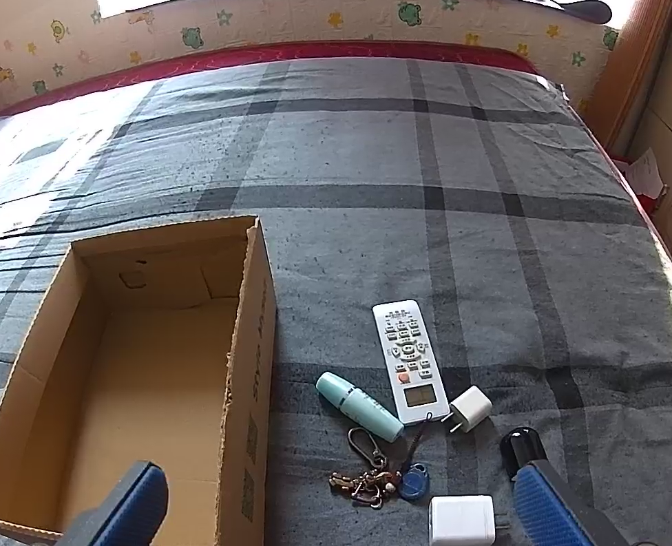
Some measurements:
the point at (606, 485) distance from lens: 0.290m
distance from camera to the point at (254, 279): 0.356m
closest between the point at (192, 29) and the point at (129, 536): the point at (129, 536)
est. distance the point at (606, 485) to the point at (604, 527): 0.318m
depth at the point at (604, 527): 0.067m
distance the point at (129, 536) to the point at (578, 396): 0.405m
the point at (182, 508) vs the point at (578, 396) closest: the point at (182, 508)
